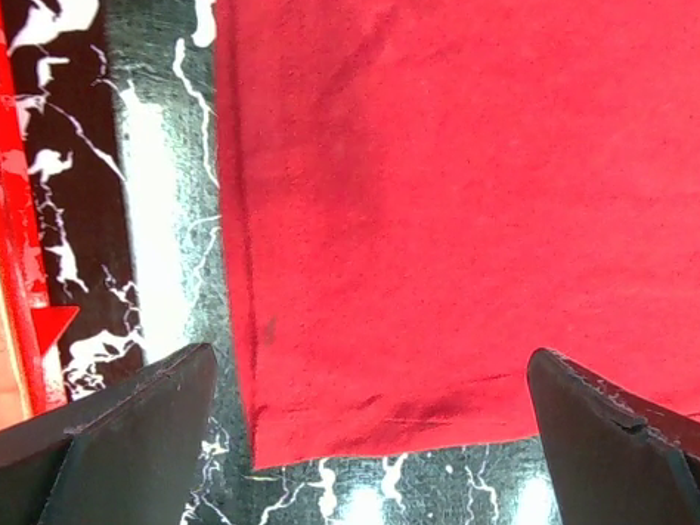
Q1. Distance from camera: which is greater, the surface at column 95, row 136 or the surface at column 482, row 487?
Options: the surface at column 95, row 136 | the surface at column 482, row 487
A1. the surface at column 482, row 487

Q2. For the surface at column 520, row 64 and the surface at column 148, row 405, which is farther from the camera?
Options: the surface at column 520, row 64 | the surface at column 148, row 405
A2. the surface at column 520, row 64

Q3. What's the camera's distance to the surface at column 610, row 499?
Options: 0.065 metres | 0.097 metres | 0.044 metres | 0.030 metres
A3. 0.097 metres

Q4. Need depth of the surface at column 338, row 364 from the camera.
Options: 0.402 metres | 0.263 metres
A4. 0.263 metres

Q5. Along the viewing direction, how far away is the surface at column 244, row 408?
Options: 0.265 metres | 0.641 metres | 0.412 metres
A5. 0.265 metres

